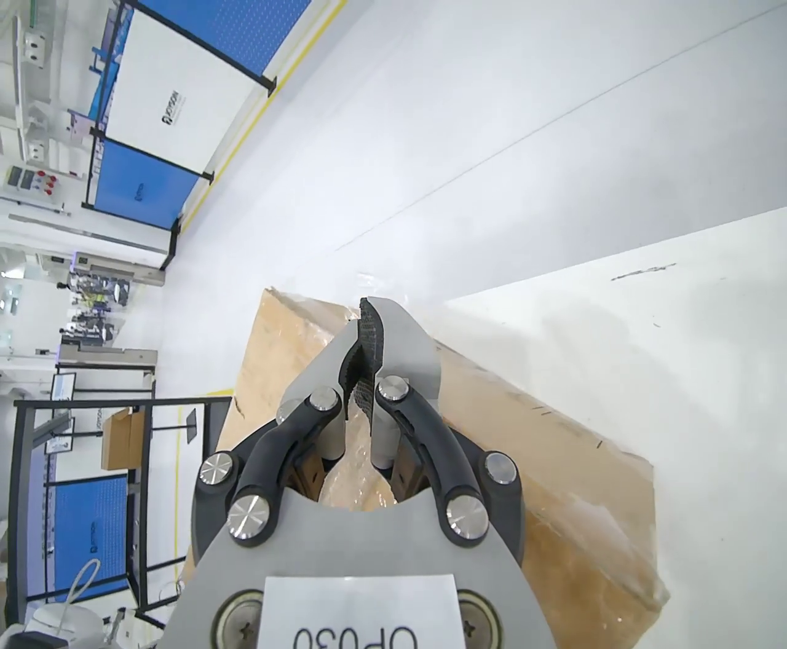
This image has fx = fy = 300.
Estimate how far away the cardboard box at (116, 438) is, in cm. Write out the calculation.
Physical size ~ 14.9 cm
Edges: (102, 438), (142, 440)
Size in the image = sqrt((142 - 102)**2 + (440 - 438)**2) = 40 px
Depth = focal length * physical size / size in the image = 300 * 14.9 / 40 = 111.8 cm
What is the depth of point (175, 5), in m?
1.687
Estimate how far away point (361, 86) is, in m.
1.529
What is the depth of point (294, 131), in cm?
203.6
